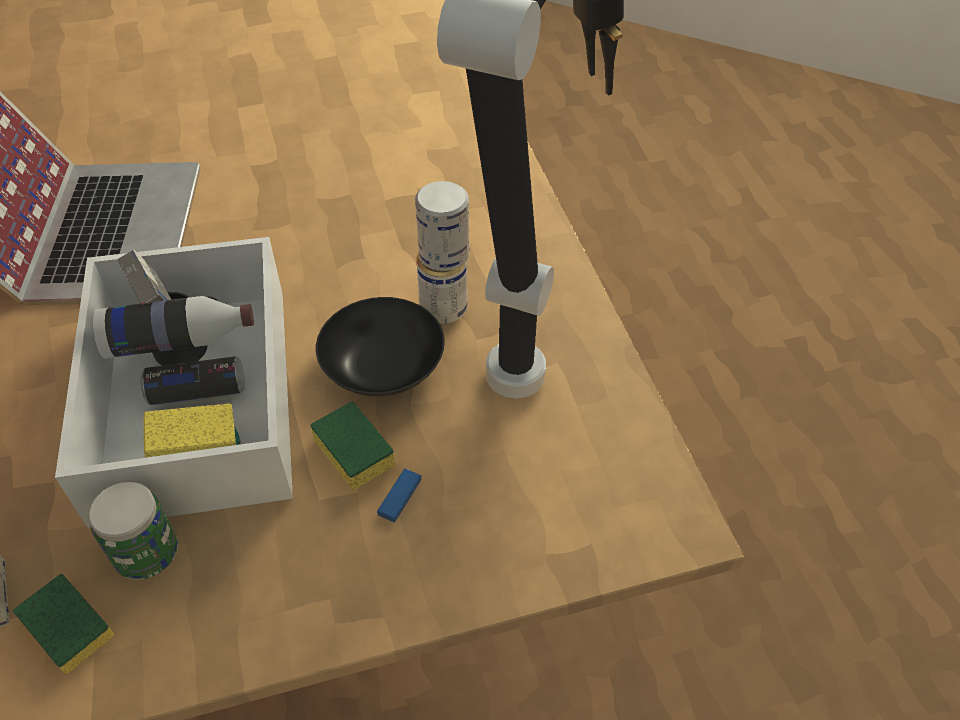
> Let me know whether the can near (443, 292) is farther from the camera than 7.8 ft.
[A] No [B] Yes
A
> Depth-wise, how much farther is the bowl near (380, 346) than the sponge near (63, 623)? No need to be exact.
1 ft.
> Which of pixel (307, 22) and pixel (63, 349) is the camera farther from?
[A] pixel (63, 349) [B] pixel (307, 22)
B
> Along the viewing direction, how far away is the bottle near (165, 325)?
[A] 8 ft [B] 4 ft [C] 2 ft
B
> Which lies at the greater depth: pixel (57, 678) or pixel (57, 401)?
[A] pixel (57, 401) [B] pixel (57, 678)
A
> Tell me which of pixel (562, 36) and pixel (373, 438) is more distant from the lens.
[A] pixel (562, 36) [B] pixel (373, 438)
A
